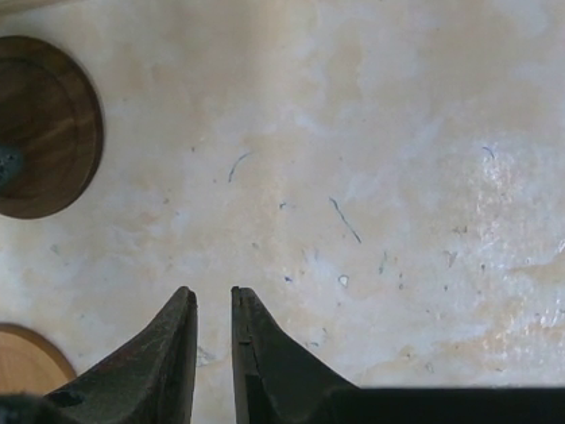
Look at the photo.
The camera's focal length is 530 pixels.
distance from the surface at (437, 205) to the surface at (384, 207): 0.9 in
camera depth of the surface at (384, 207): 9.5 in
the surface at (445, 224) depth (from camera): 9.4 in
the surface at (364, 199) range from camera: 9.5 in
